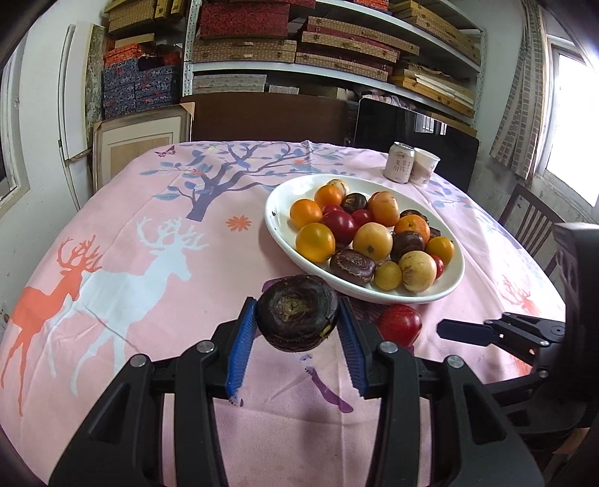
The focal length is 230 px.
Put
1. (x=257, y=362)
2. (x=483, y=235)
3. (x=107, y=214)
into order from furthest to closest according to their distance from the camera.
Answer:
(x=483, y=235) > (x=107, y=214) > (x=257, y=362)

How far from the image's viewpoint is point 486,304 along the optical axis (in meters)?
0.21

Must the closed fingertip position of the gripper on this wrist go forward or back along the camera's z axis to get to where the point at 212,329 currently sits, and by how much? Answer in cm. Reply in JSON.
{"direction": "forward", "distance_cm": 3.7}

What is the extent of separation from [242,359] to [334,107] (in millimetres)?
1286

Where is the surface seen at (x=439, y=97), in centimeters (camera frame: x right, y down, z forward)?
(89.3, -92.9, 100.5)

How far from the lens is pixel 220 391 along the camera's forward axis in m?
0.06

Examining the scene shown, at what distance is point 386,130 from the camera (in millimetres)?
1081

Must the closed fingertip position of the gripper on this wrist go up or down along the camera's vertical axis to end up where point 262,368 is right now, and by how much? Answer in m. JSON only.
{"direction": "down", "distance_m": 0.053}

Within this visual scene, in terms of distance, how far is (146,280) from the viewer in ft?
0.62

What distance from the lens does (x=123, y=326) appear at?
0.14 m

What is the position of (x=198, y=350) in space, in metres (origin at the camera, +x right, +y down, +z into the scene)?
(-0.036, 0.038, 0.073)

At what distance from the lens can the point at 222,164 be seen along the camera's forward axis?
17.05 inches

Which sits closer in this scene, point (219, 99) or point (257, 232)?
point (257, 232)

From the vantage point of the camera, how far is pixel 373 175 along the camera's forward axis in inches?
20.05

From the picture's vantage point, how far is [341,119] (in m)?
1.11

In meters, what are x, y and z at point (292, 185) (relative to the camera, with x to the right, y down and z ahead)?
(-0.005, -0.086, 0.319)

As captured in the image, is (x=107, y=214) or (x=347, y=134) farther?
(x=347, y=134)

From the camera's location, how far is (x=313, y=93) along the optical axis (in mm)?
1111

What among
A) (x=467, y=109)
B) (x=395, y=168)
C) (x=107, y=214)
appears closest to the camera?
(x=107, y=214)

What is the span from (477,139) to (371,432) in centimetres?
179.7

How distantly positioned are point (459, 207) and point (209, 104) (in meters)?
1.18

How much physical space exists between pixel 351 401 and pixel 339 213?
18.1 cm

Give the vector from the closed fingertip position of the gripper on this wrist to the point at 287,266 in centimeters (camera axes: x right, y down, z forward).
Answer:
(-0.9, -1.5, 10.6)

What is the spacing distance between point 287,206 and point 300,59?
109.9cm

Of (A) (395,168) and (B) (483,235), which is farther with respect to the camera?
(A) (395,168)

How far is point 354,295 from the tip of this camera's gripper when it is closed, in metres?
0.07

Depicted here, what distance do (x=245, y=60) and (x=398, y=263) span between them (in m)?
1.22
